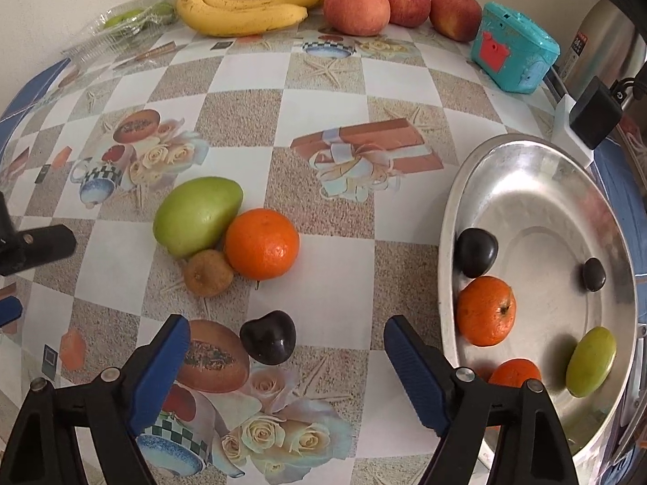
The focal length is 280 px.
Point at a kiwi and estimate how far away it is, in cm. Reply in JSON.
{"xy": [207, 272], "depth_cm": 13.2}
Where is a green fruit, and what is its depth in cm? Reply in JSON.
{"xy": [199, 209], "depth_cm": 13.2}
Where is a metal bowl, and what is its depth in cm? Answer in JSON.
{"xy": [517, 189], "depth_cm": 14.9}
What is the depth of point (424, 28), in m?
0.242
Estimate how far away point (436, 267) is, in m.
0.142
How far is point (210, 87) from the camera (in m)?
0.210
